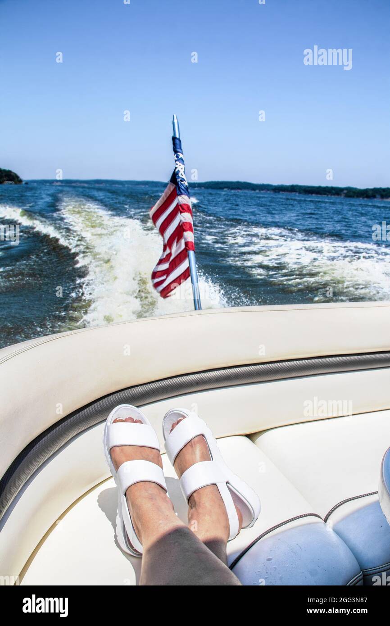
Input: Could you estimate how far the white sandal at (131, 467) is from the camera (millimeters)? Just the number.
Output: 770
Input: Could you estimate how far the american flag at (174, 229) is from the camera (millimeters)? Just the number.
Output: 1689
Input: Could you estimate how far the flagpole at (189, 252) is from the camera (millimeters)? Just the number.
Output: 1591
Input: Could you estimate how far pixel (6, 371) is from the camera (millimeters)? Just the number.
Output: 741
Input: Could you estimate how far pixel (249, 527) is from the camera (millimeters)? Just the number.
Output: 775
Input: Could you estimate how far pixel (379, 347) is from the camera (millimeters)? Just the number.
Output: 1084
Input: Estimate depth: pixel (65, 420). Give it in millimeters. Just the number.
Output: 809
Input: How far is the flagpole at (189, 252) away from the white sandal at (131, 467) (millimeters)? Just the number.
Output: 923
